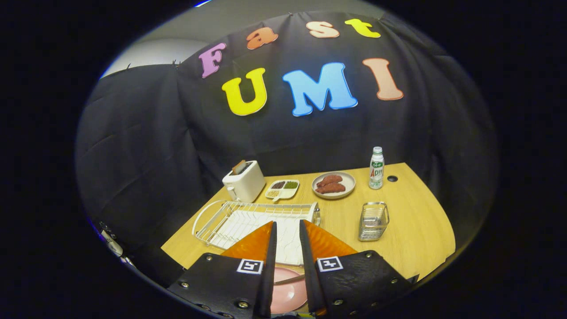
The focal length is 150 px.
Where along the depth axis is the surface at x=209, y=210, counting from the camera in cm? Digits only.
67.8
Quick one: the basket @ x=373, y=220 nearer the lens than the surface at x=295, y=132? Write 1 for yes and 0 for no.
1
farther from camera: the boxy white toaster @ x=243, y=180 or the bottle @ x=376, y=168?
boxy white toaster
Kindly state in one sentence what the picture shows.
The picture shows a gripper facing a table set with a toaster, food and kitchen items in front of a black cloth decorated with colourful letters.
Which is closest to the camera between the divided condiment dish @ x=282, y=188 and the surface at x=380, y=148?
surface at x=380, y=148
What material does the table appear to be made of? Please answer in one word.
Wood
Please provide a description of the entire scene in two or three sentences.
A fisheye view shows a light-coloured table holding a white toaster, a divided dish, a plate of reddish-brown food, a bottle, a wire rack and a small metal basket. Behind the table hangs a dark cloth bearing large, colourful letters that read "Fast UMI". Two gripper fingers with orange parts and black-and-white markers extend into the foreground, with a pink object partly visible between them.
